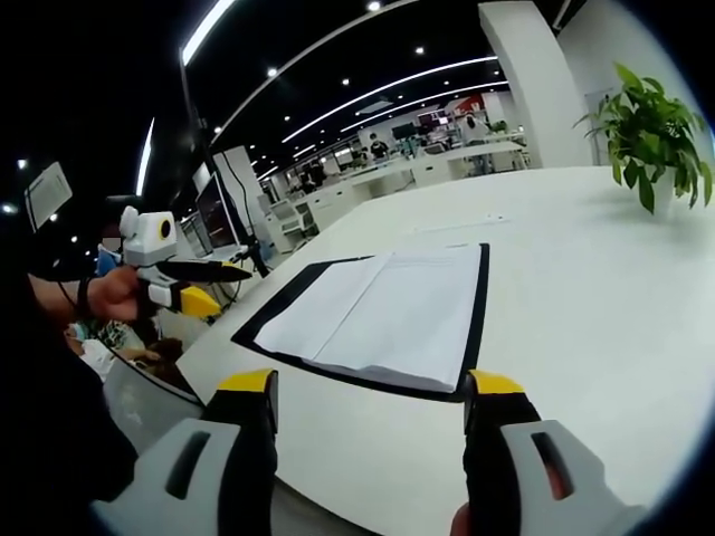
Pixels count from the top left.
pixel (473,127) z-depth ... 136 in.
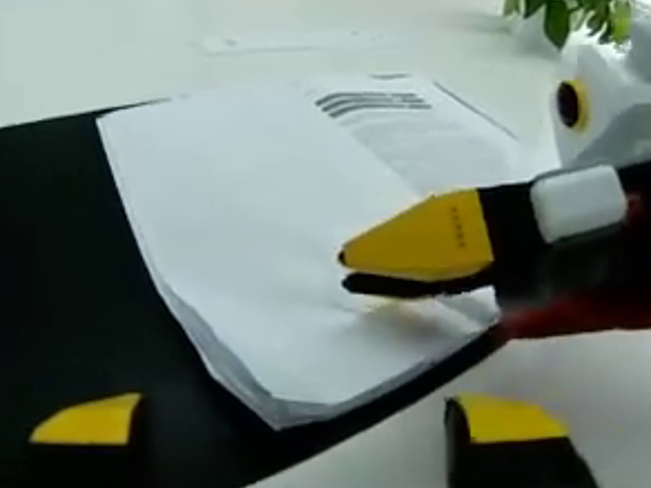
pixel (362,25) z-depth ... 27 in.
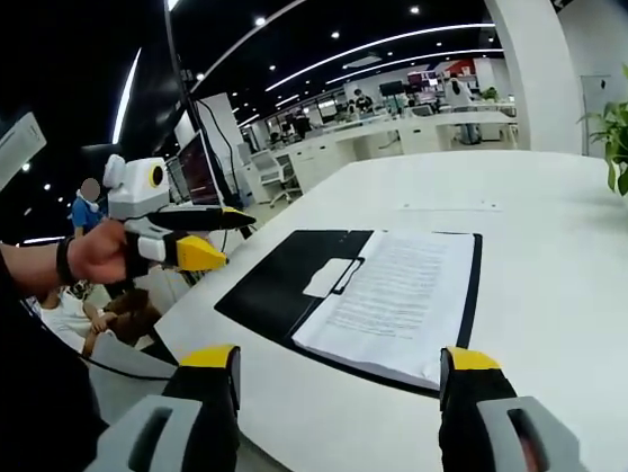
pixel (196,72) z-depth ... 118 in.
